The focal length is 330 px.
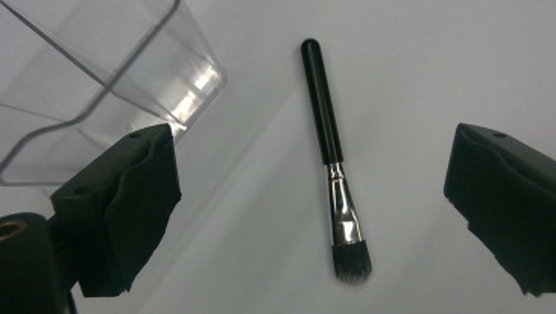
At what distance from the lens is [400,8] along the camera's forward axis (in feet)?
0.660

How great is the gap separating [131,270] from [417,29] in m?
0.202

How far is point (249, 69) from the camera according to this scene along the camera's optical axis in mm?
204

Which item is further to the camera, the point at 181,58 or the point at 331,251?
the point at 331,251

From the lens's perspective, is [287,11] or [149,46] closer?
[149,46]

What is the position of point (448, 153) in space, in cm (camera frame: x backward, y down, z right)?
(-19.2, -0.2, 10.2)

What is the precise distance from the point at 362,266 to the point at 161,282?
116 millimetres

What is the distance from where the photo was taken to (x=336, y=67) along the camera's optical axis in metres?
0.200

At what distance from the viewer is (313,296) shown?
189mm

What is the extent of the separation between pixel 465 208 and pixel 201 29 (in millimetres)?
182

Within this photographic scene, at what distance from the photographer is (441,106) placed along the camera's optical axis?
0.639 ft

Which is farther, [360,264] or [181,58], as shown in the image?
[360,264]

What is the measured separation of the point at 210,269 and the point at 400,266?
0.110 meters

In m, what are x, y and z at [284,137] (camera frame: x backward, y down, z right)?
(-0.199, -0.012, 0.004)

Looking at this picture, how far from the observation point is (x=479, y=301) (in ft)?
0.603

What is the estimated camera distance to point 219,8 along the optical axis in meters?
0.208

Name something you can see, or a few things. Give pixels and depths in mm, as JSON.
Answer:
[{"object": "makeup brush", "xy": [334, 170], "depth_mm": 190}]

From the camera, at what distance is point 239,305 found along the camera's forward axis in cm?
19.1
